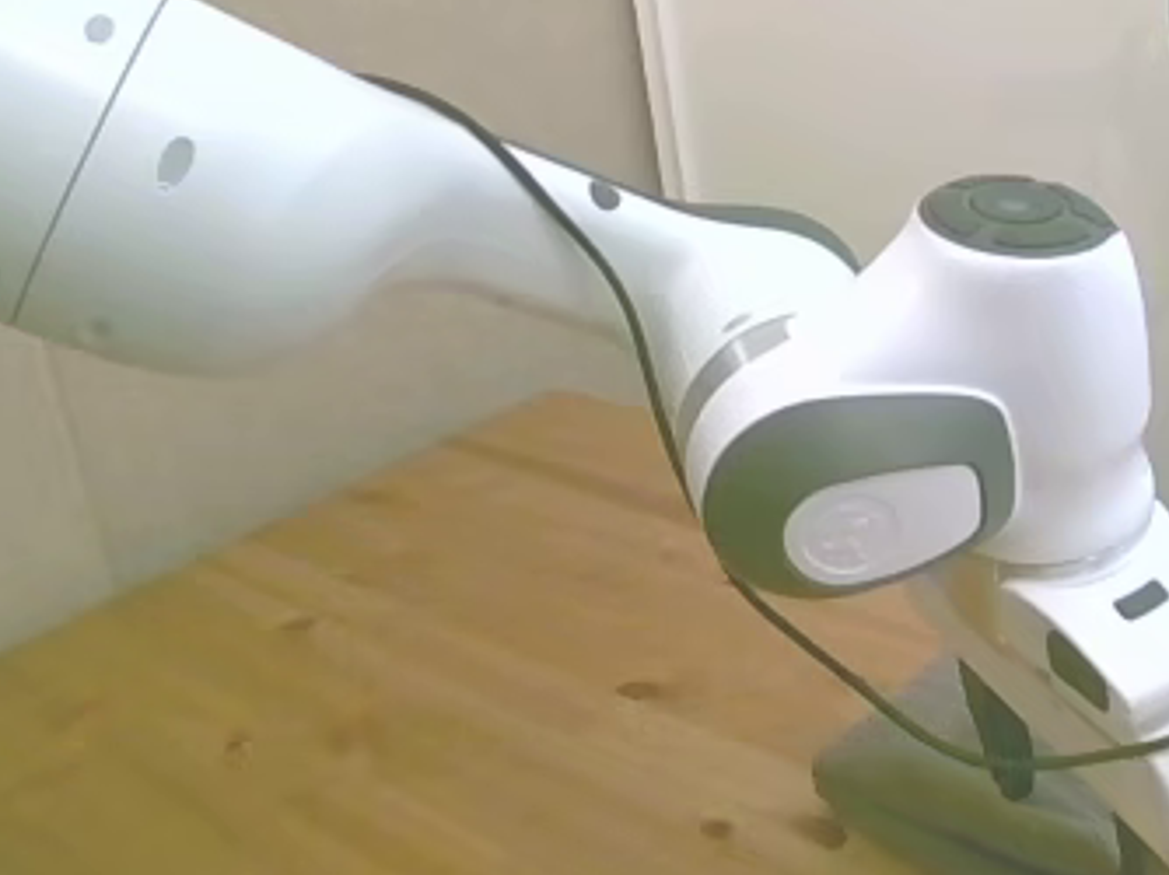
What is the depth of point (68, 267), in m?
0.360
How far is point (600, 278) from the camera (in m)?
0.540
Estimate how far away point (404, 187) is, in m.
0.425
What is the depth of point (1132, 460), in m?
0.506
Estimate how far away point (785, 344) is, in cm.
48.0
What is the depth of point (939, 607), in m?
0.636
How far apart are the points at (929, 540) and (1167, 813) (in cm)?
15.4
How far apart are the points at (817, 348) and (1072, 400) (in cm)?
9.0
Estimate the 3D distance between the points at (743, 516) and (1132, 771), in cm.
19.7
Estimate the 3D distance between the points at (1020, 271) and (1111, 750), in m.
0.212
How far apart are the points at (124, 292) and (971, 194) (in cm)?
27.5
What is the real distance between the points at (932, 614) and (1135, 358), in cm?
21.6
